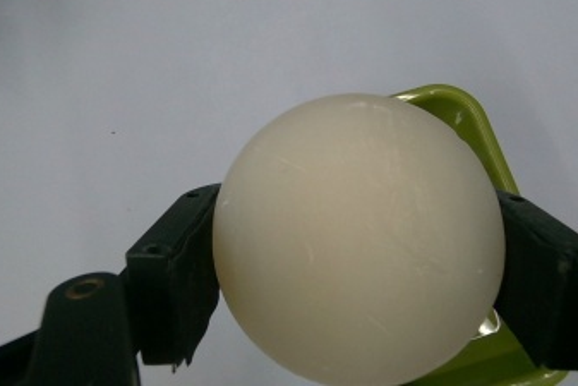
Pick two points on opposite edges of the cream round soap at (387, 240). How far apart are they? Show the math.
Actual size ≈ 6.1 cm
Edge pixels: (213, 240), (503, 240)
Size in pixels = 503 - 213 = 290 px
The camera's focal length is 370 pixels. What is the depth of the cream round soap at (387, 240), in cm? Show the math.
Depth = focal length * actual size / size in pixels = 370 * 6.1 / 290 = 7.8 cm
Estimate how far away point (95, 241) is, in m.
0.20
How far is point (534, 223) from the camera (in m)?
0.07
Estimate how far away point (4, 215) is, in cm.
20.1
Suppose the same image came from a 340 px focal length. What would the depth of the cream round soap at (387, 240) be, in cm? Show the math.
Depth = focal length * actual size / size in pixels = 340 * 6.1 / 290 = 7.2 cm
